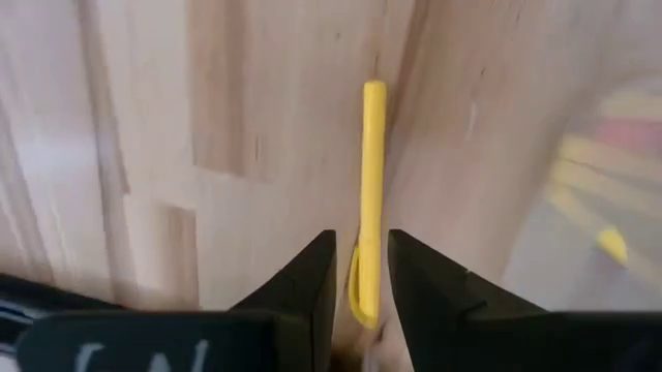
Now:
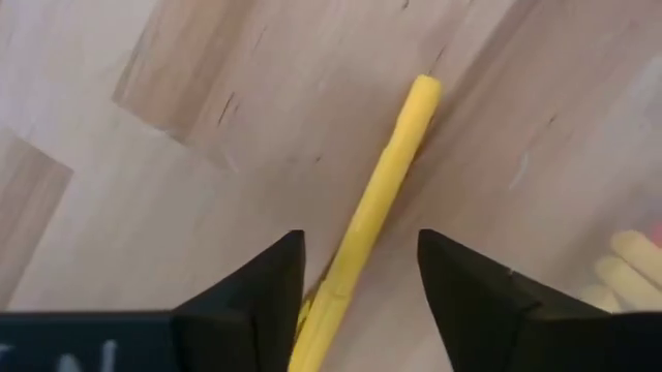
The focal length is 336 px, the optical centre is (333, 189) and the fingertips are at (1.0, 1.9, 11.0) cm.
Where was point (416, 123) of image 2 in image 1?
[376, 122]
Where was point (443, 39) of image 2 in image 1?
[374, 49]
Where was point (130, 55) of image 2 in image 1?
[191, 136]
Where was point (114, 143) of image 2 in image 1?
[206, 189]
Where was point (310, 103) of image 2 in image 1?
[304, 126]
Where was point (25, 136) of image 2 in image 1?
[164, 201]
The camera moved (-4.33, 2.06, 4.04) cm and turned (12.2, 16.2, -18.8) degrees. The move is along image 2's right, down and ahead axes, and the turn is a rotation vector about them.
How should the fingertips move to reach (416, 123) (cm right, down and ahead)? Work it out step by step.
Match in image 1: (376, 122)
Lens distortion: small
Without the rotation = (376, 122) rotated by (-12.2, -16.2, 18.8) degrees = (289, 195)
Parallax in x = 289 − 416 = -127 px
Pixels from centre = 289 − 333 = -44 px
Depth = (focal length × move right − pixels from centre × move ahead) ÷ parallax = (336 × (-4.33) − (-44) × 4.04) ÷ (-127) = (-1454.88 − (-177.76)) ÷ (-127) = -1277.12 ÷ (-127) = 10.1 cm
Right of the camera = (x − centre x) × depth ÷ focal length = (416 − 333) × 10.1 ÷ 336 = 2.5 cm
Down from the camera = (y − centre y) × depth ÷ focal length = (123 − 189) × 10.1 ÷ 336 = -2.0 cm
Offset = (right, down, depth) − fingertips = (2.5, -2.0, 10.1) − (1.0, 1.9, 11.0) = (1.5, -3.9, -0.9) cm
Between the fingers? no
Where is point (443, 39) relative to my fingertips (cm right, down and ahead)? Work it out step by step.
Match in image 1: (374, 49)
Lens distortion: small
Without the rotation = (374, 49) rotated by (-12.2, -16.2, 18.8) degrees = (309, 131)
Parallax in x = 309 − 443 = -134 px
Pixels from centre = 309 − 333 = -24 px
Depth = (focal length × move right − pixels from centre × move ahead) ÷ parallax = (336 × (-4.33) − (-24) × 4.04) ÷ (-134) = (-1454.88 − (-96.96)) ÷ (-134) = -1357.92 ÷ (-134) = 10.1 cm
Right of the camera = (x − centre x) × depth ÷ focal length = (443 − 333) × 10.1 ÷ 336 = 3.3 cm
Down from the camera = (y − centre y) × depth ÷ focal length = (39 − 189) × 10.1 ÷ 336 = -4.5 cm
Offset = (right, down, depth) − fingertips = (3.3, -4.5, 10.1) − (1.0, 1.9, 11.0) = (2.3, -6.4, -0.9) cm
Between the fingers? no
